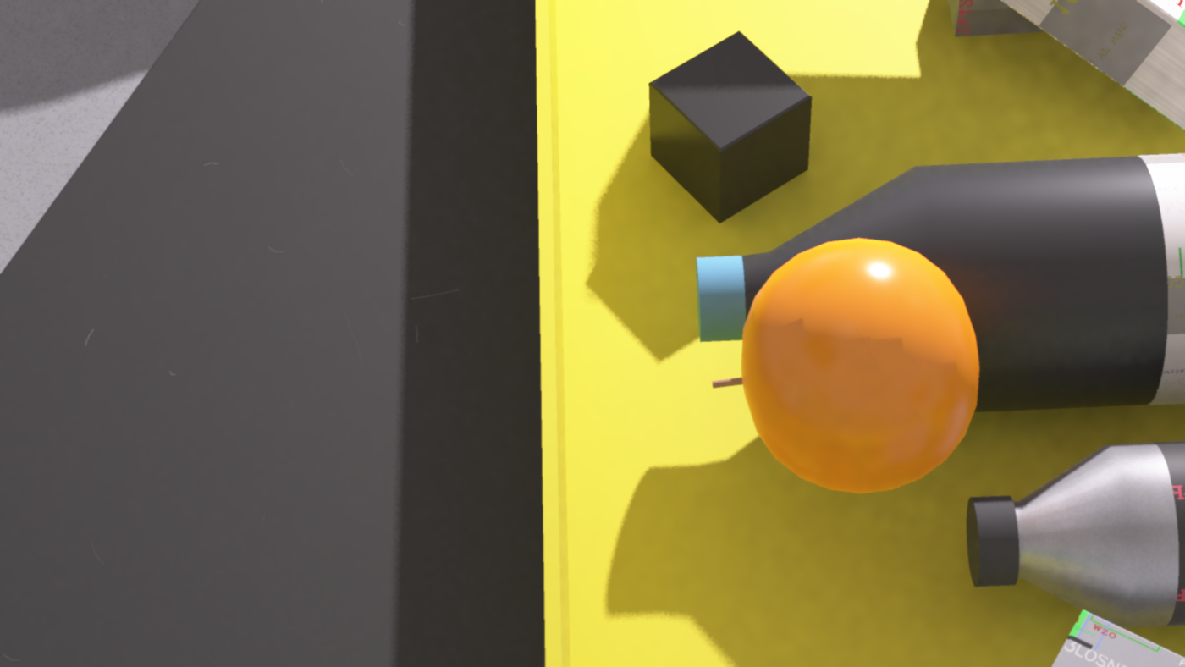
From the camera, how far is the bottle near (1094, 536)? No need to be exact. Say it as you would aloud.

Seven hundred sixty-three millimetres.

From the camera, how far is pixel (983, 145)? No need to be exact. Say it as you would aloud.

Nine hundred thirty-one millimetres.

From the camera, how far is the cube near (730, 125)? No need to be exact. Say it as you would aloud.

Eight hundred eighty-four millimetres.

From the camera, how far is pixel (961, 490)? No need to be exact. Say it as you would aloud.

Eight hundred thirty-six millimetres.

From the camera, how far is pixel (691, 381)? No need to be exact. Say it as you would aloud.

Eight hundred sixty-nine millimetres.

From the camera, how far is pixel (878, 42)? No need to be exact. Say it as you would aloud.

Nine hundred sixty-five millimetres.

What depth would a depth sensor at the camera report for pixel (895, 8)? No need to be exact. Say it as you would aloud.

Nine hundred seventy-six millimetres.

